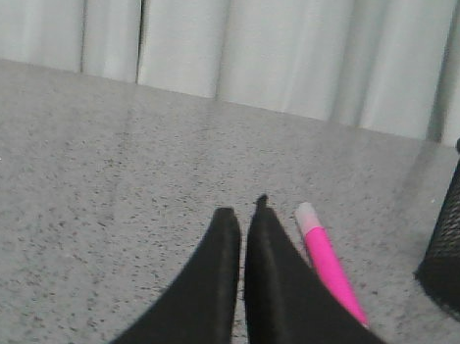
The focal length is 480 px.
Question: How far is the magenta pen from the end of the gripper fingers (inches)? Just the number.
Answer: 7.9

